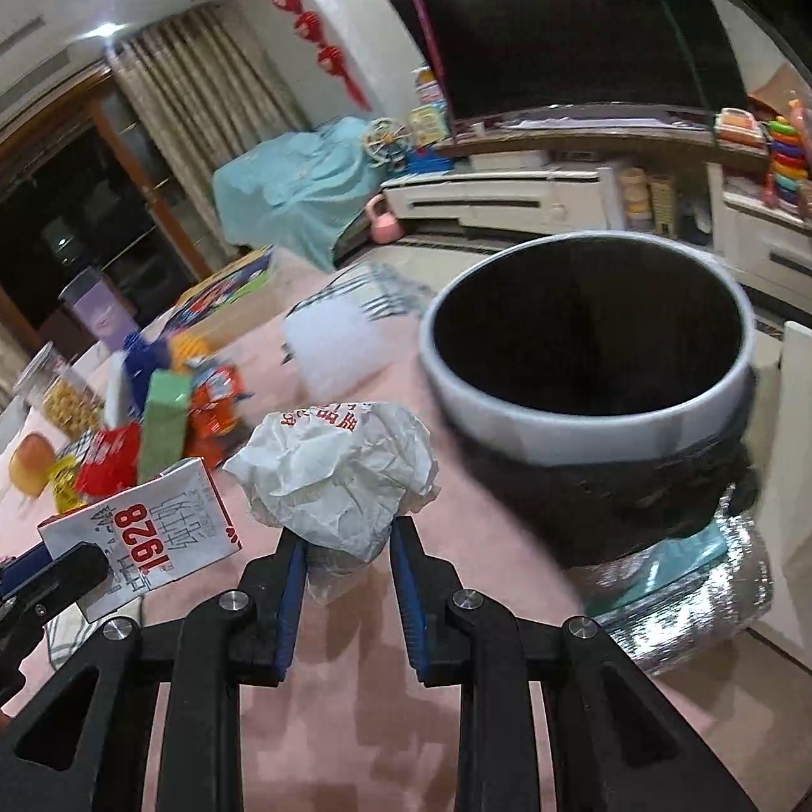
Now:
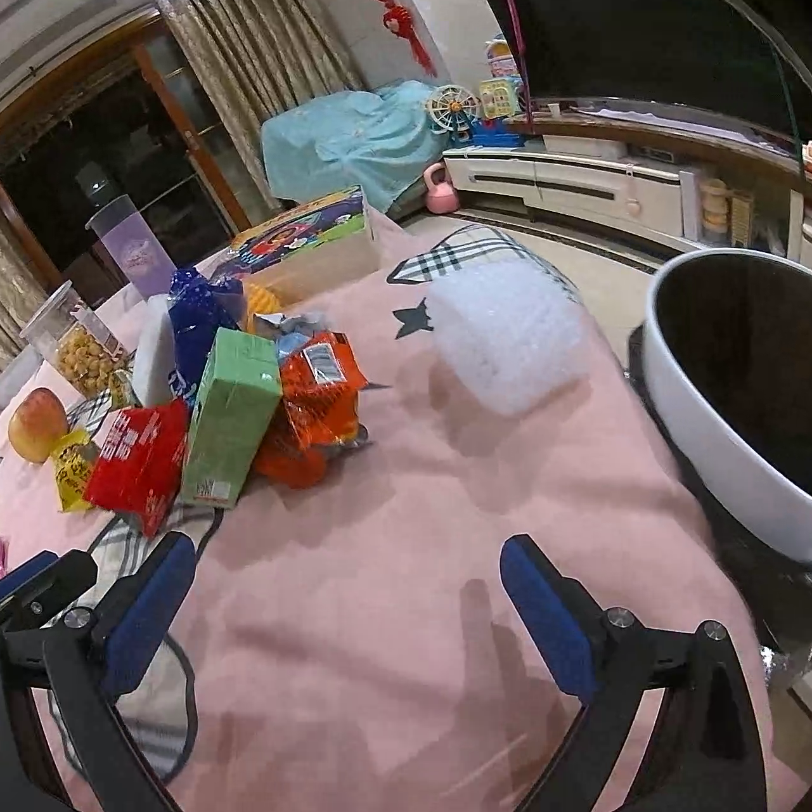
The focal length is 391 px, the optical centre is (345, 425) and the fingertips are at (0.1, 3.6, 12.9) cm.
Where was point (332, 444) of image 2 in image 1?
[219, 435]
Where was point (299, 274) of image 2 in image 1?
[223, 324]
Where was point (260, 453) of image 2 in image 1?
[185, 449]
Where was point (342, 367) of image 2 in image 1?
[230, 387]
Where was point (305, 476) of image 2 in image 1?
[212, 459]
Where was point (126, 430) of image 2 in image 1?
[101, 443]
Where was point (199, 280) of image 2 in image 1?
[140, 340]
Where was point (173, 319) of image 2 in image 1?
[127, 369]
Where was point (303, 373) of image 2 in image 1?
[206, 394]
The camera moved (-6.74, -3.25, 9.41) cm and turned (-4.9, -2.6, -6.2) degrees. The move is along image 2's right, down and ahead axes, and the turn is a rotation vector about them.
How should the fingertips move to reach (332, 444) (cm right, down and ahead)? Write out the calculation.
Match in image 1: (219, 435)
Lens distortion: small
Without the rotation = (219, 435) rotated by (4.9, 2.6, 6.2) degrees = (239, 389)
Shift in x = 239 - 332 = -93 px
Pixels from centre = 239 - 345 = -106 px
Depth = (focal length * move right - pixels from centre * move ahead) / shift = (391 * (-6.74) - (-106) * 9.41) / (-93) = (-2635.34 - (-997.46)) / (-93) = -1637.88 / (-93) = 17.6 cm
Right of the camera = (x - centre x) * depth / focal length = (332 - 345) * 17.6 / 391 = -0.6 cm
Down from the camera = (y - centre y) * depth / focal length = (444 - 425) * 17.6 / 391 = 0.9 cm
Offset = (right, down, depth) - fingertips = (-0.6, 0.9, 17.6) - (0.1, 3.6, 12.9) = (-0.7, -2.7, 4.7) cm
Between the fingers? no
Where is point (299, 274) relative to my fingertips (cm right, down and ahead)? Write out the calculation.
Match in image 1: (223, 324)
Lens distortion: too large to triangulate
Depth by eye: about 32.4 cm
Right of the camera: about -4.0 cm
Down from the camera: about -13.4 cm
Offset = (right, down, depth) - fingertips = (-4.0, -13.4, 32.4) - (0.1, 3.6, 12.9) = (-4.1, -17.0, 19.5) cm
Between the fingers? no
